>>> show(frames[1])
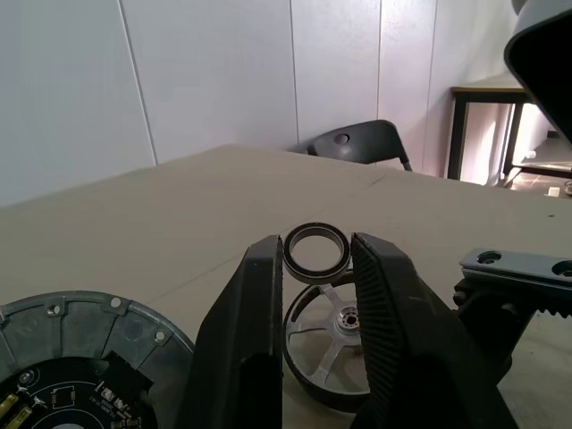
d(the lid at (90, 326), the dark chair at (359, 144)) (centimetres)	94
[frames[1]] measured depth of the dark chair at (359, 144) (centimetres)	97
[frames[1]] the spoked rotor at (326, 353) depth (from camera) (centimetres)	19
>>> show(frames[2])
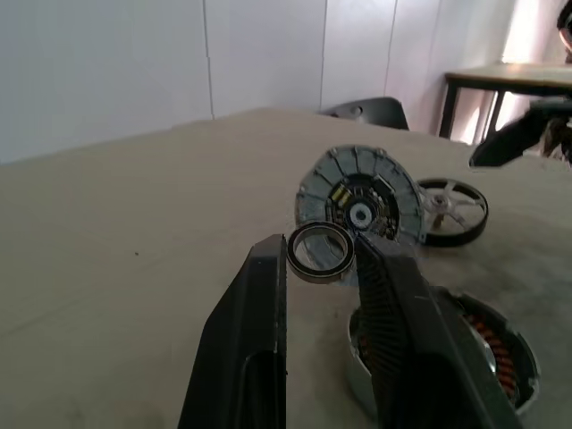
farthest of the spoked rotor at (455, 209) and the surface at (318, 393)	spoked rotor at (455, 209)
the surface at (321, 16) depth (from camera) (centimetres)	87
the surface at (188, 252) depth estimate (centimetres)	29
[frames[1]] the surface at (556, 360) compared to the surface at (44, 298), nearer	surface at (44, 298)
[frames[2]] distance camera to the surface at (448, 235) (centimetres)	29
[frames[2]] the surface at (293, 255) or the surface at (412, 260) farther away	surface at (293, 255)
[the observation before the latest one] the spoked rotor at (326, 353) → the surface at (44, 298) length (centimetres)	14
